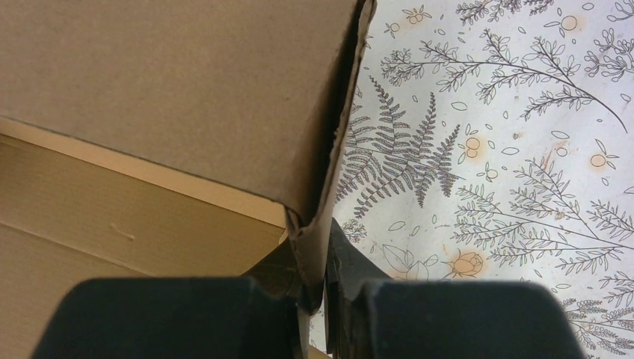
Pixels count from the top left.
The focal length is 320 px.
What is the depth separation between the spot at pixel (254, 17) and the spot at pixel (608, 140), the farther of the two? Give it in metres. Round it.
0.13
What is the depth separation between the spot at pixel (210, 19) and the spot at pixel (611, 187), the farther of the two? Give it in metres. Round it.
0.14
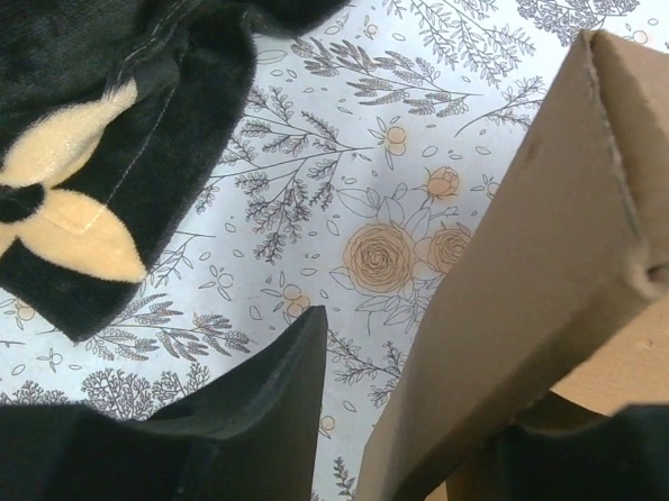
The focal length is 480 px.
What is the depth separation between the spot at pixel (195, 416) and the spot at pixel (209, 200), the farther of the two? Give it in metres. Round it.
0.21
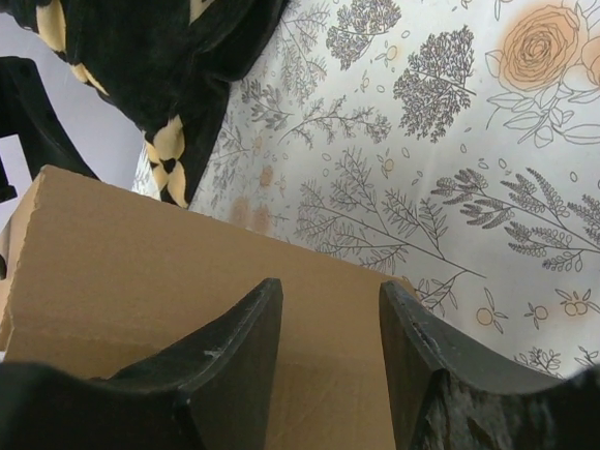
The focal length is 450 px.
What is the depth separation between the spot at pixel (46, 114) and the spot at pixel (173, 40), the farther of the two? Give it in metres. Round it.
0.13
